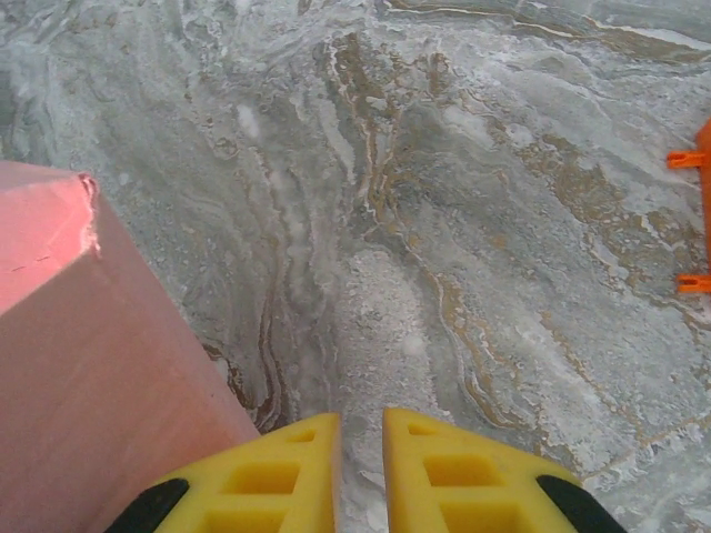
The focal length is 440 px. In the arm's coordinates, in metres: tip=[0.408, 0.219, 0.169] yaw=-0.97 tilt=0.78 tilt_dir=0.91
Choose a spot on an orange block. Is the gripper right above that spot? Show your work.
Orange block: pixel (678, 160)
Going straight down, the gripper lands at: (443, 410)
Error right in the image ~ 0.129 m
Error up in the image ~ 0.120 m
Image right, in the arm's axes = (cos(yaw), sin(yaw)) = (cos(-0.97), sin(-0.97)) = (0.565, -0.825)
Image up, in the arm's axes = (-sin(yaw), cos(yaw)) = (0.825, 0.565)
Move = error right * image right + error up * image up = 0.129 * (0.565, -0.825) + 0.120 * (0.825, 0.565) = (0.172, -0.039) m
New position = tip + move = (0.408, 0.219) + (0.172, -0.039) = (0.580, 0.180) m
Distance to move = sqrt(0.172**2 + (-0.039)**2) = 0.176 m
Lined up (within 0.02 m)? 0.176 >= 0.02, so no
